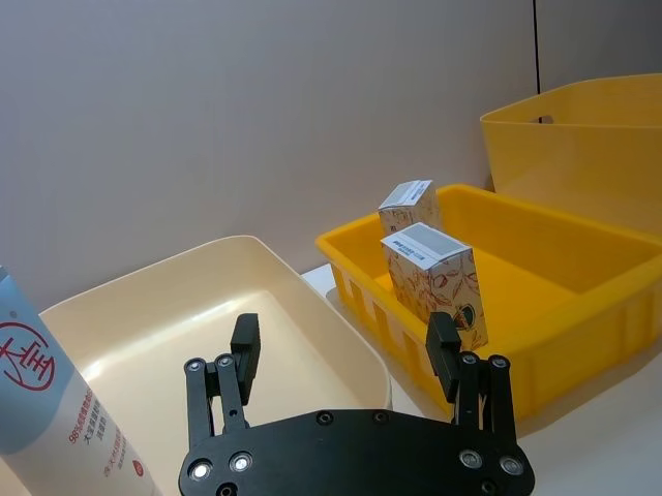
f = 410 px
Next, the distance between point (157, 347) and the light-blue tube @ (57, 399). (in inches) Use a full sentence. In the real scene, point (157, 347) and the light-blue tube @ (57, 399) are separated by 9.5 inches, point to point.
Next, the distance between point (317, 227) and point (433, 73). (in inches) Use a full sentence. In the real scene, point (317, 227) and point (433, 73) are separated by 9.4 inches, point to point.
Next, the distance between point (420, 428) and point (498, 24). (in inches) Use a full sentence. In the real scene, point (420, 428) and point (498, 24) are separated by 21.4 inches, point to point.
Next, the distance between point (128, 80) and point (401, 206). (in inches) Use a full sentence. In the real scene, point (128, 80) and point (401, 206) are separated by 11.2 inches, point to point.
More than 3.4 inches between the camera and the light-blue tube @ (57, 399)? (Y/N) Y.
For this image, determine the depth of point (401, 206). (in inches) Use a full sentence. The image puts point (401, 206) at a depth of 13.7 inches.
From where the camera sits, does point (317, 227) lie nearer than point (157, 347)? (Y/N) N.
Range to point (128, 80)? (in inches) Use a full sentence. Measured from the camera, point (128, 80) is 15.1 inches away.
